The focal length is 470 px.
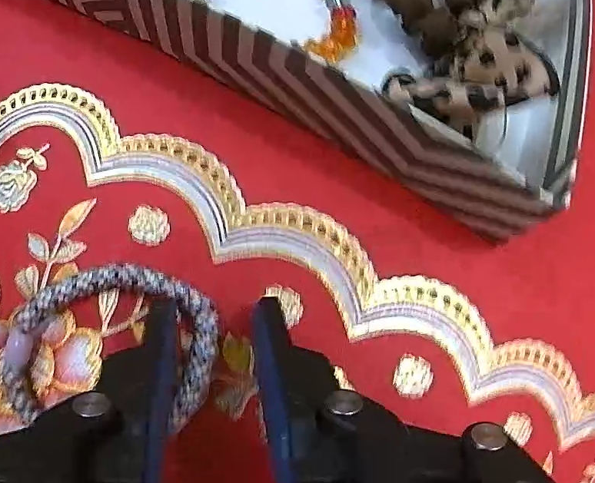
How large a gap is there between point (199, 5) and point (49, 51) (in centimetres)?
7.1

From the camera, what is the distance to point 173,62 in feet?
0.491

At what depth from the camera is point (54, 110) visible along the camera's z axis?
13.8 centimetres

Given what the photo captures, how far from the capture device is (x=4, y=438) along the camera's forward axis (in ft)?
0.215

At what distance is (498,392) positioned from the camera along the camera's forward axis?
0.451 feet

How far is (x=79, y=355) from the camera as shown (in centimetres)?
12.0

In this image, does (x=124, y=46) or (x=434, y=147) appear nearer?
(x=434, y=147)

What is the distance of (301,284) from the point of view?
0.448 ft

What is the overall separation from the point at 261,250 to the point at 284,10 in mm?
91

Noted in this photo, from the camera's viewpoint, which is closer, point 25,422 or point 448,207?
point 25,422

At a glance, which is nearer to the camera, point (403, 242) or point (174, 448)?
point (174, 448)

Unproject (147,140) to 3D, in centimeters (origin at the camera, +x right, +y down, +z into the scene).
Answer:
(-4.6, -3.2, 14.1)

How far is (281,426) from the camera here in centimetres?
8.3

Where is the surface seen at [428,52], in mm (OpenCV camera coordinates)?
(49, -65, 156)

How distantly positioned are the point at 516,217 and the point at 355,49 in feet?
0.262

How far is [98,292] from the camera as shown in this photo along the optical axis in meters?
0.126

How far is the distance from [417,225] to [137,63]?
10.8 centimetres

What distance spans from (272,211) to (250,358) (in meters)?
0.043

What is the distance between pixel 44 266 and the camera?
125 mm

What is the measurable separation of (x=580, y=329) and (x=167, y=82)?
0.558 feet

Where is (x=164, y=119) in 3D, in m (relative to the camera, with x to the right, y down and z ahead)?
(-0.042, -0.039, 0.144)
